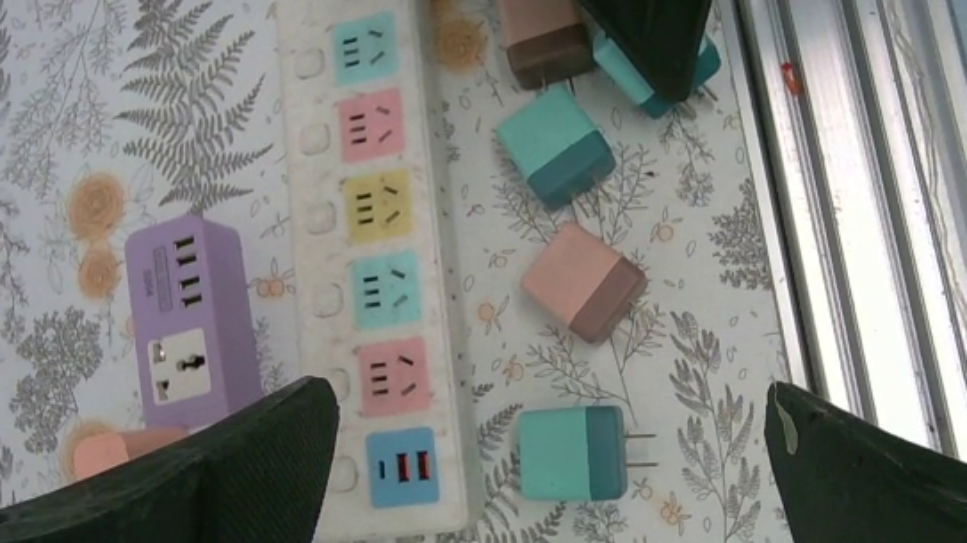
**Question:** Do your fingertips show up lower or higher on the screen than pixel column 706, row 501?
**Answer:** In the shot, the fingertips appear higher than pixel column 706, row 501.

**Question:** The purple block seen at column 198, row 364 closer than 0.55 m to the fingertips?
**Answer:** Yes

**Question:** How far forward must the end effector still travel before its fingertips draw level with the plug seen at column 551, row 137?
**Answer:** It's 19.2 cm.

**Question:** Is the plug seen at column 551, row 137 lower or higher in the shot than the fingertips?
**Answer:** The plug seen at column 551, row 137 is higher in the shot.

